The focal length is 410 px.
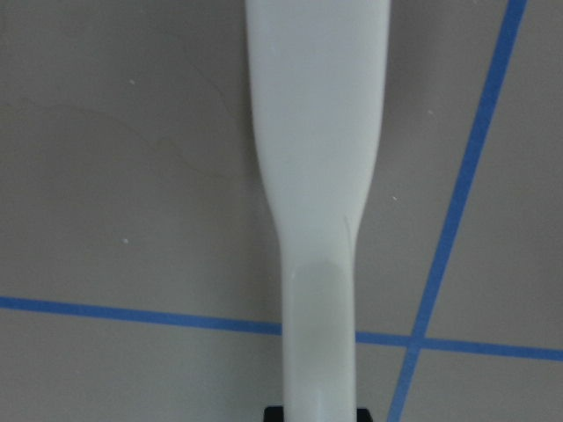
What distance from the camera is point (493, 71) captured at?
229mm

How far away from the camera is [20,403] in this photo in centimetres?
32.1

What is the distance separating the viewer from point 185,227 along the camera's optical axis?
10.44 inches

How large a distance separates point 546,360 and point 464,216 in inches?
5.56

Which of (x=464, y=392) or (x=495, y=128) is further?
(x=464, y=392)

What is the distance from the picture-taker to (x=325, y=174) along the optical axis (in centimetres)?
15.4

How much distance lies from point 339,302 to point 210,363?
182 mm

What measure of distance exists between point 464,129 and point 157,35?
184 millimetres

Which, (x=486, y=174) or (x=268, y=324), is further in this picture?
(x=268, y=324)

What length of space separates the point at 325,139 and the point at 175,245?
0.155 metres

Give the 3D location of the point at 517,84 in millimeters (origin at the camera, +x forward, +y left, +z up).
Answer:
(232, -134, 71)

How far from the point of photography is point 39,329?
0.295 meters

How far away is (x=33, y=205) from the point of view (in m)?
0.261

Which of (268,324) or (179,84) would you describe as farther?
(268,324)

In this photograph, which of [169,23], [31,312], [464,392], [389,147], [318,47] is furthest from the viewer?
[464,392]

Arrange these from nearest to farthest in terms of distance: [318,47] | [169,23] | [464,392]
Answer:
[318,47], [169,23], [464,392]

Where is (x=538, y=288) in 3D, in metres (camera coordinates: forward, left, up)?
(0.280, -0.177, -0.055)

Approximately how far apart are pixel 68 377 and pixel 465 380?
304 millimetres

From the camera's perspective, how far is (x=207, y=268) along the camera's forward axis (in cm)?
27.6

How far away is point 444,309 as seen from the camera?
0.938 ft

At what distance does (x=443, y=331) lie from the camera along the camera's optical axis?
0.293 metres

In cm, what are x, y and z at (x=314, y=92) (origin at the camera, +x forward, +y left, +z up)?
(15.0, -1.2, 4.3)

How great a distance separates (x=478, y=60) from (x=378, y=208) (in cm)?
10.1
